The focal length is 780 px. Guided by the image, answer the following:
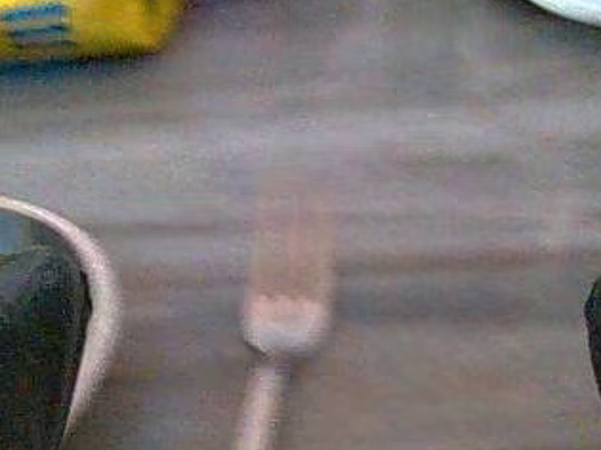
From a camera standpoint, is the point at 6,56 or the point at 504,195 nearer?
the point at 504,195

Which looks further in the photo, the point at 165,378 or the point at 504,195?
the point at 504,195

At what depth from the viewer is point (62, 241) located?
0.703ft

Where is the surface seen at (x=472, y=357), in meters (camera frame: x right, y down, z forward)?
(0.046, 0.035, 0.206)

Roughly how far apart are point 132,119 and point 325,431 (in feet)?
0.733

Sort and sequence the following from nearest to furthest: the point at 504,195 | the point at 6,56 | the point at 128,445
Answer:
the point at 128,445
the point at 504,195
the point at 6,56

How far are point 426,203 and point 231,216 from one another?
0.070 metres

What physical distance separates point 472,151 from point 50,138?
186mm

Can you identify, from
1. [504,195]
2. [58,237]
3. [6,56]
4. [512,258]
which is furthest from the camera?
[6,56]

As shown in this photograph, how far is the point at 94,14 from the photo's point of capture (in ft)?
1.312

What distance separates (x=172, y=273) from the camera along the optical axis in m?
0.247

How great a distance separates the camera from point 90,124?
36.4cm

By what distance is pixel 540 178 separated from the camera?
11.61 inches

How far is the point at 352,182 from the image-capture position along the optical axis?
11.74 inches

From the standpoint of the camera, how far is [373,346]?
213 mm

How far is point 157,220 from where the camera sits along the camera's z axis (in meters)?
0.278

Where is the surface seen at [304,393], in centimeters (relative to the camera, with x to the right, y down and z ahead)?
(0.1, 4.3, 19.7)

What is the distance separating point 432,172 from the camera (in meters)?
0.304

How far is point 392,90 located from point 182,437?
240mm

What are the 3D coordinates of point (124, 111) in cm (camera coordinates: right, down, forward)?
(-8.5, -5.5, 37.6)

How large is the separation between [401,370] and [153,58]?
296 millimetres

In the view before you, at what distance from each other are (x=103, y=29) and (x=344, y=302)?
24.4 centimetres

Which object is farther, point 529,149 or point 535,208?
point 529,149
